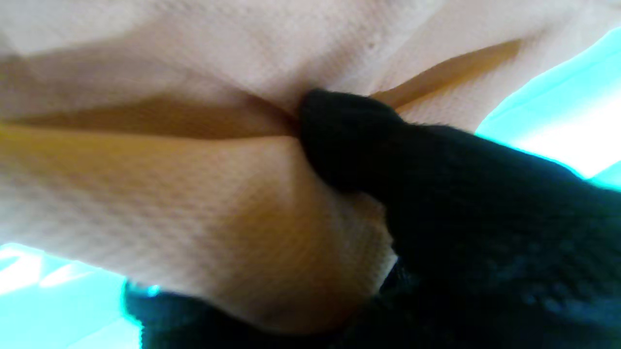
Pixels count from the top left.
Q: What's the camera's distance to point x=514, y=136 in inches?
A: 8.6 in.
